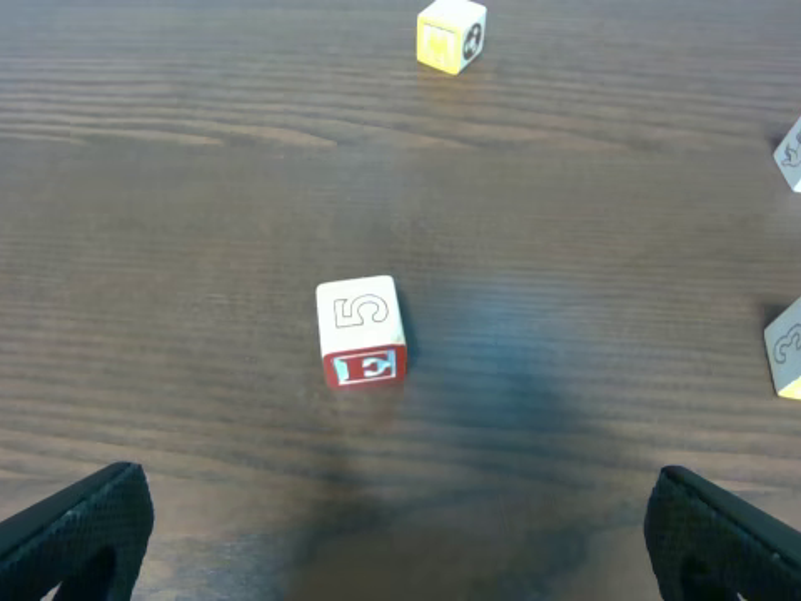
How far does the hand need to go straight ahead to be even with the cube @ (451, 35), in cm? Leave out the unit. 27.7
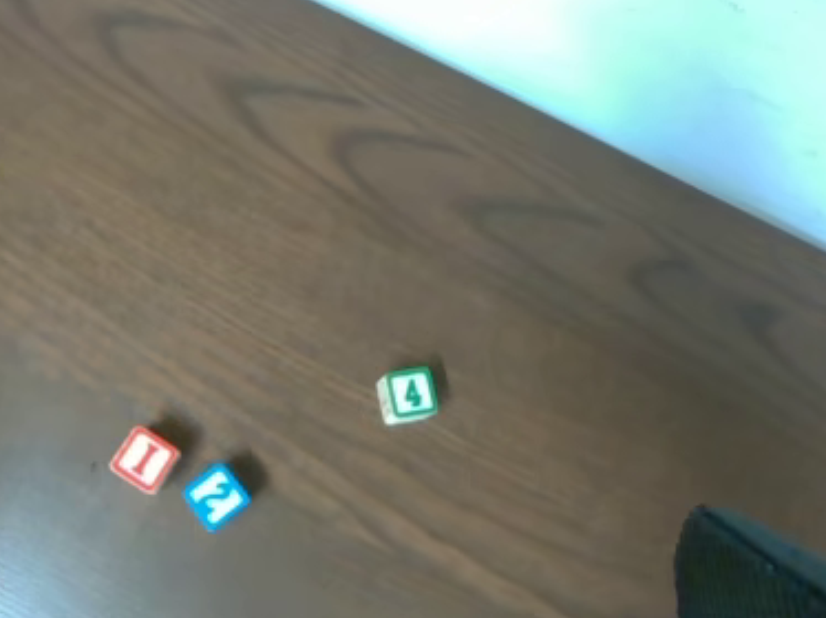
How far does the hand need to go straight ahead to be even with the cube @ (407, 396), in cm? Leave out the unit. 31.8
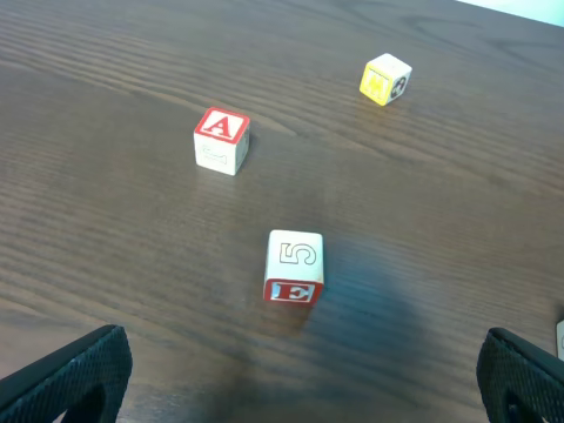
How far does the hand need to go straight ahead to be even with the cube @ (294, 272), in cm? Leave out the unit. 9.4
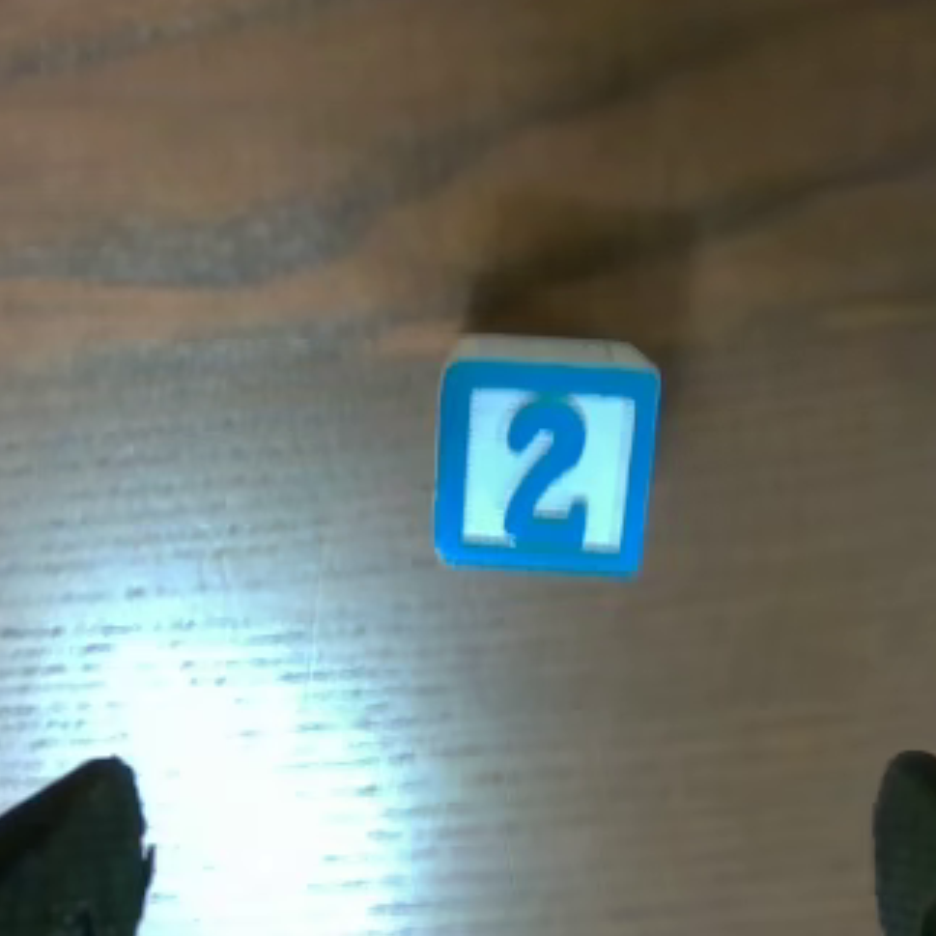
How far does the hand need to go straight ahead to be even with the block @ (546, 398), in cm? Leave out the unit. 4.8
